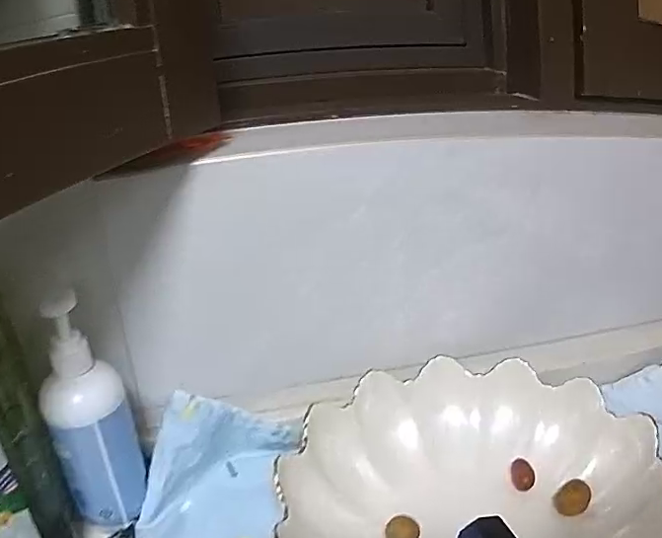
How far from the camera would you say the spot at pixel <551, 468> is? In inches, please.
16.8 inches.
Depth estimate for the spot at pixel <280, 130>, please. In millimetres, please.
430 millimetres.
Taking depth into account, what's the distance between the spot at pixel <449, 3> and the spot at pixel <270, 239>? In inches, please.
12.2 inches.
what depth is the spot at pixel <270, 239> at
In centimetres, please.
42.0 centimetres.
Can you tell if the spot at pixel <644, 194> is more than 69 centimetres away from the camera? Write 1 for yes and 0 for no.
0
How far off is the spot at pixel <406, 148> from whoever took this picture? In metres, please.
0.421 metres.
